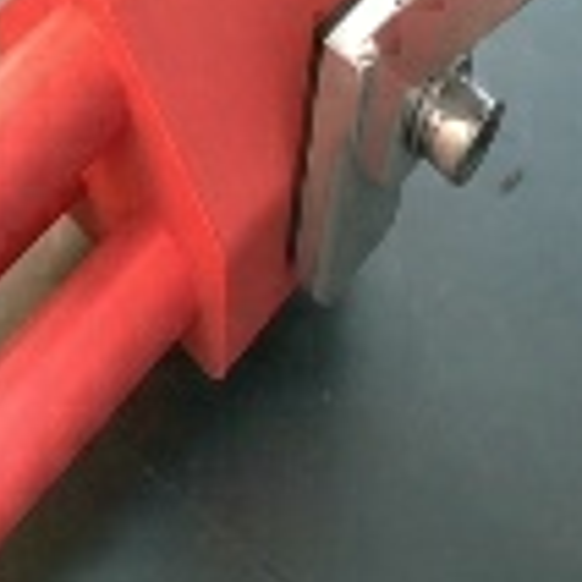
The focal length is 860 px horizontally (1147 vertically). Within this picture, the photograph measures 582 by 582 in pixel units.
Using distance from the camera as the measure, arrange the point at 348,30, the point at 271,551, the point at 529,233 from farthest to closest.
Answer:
1. the point at 529,233
2. the point at 271,551
3. the point at 348,30

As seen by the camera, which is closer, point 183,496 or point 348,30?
point 348,30

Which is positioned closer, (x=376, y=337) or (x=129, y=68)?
(x=129, y=68)

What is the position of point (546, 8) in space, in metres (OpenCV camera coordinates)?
(0.055, -0.047, 0.197)

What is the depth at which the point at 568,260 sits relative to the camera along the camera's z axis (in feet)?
0.55

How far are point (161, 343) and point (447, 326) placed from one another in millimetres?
53

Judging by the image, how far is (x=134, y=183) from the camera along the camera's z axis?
0.14 meters

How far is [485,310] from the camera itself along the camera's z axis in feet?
0.53

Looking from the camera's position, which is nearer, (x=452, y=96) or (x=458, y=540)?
(x=452, y=96)

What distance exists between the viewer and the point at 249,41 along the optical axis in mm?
128

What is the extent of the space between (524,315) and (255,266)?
0.05m

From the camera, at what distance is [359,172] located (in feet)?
0.41

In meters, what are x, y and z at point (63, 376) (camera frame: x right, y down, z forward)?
(-0.034, 0.010, 0.126)

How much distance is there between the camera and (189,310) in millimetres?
139

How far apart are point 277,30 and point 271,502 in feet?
0.19

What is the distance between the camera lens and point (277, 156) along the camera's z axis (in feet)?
0.43

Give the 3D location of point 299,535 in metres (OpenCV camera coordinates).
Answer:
(0.001, 0.029, 0.140)

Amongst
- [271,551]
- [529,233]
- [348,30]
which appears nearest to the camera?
[348,30]

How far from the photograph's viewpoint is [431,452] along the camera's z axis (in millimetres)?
148

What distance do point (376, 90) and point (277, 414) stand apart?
5.2 cm

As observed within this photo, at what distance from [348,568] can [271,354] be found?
32 millimetres

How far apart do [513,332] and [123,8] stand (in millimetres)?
83

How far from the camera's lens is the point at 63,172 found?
123 mm
